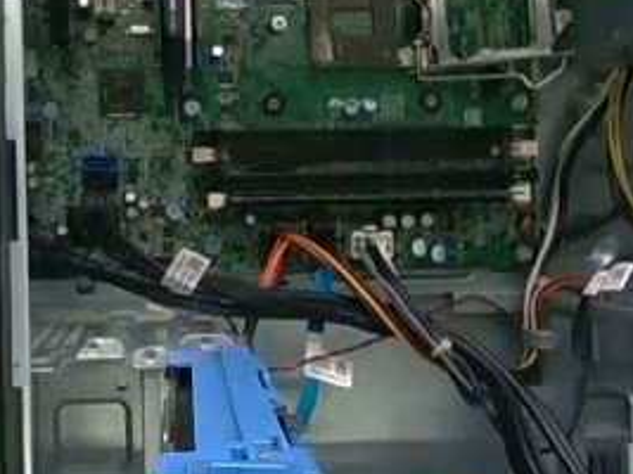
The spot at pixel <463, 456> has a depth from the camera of 48 centimeters.
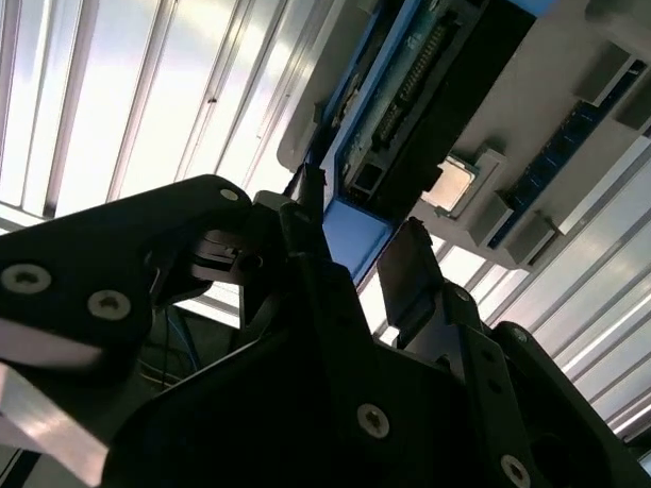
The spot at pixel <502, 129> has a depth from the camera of 27 centimeters.
